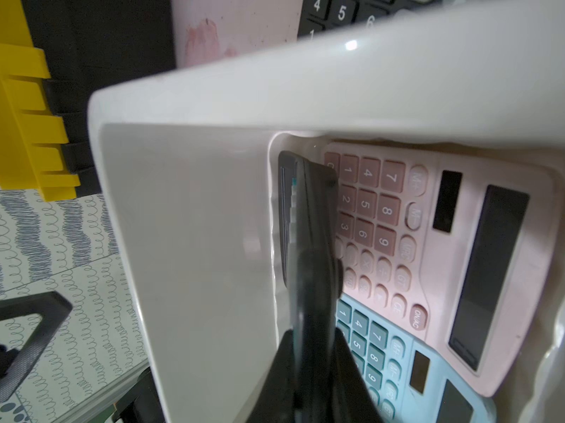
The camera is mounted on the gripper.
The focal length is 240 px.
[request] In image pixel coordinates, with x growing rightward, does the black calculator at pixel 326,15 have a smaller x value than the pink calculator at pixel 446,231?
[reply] Yes
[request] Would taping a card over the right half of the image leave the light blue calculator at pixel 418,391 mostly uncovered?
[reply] No
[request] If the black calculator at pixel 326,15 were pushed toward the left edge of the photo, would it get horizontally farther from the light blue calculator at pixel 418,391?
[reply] Yes
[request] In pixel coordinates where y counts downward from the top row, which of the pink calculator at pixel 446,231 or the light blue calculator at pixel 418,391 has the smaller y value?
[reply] The pink calculator
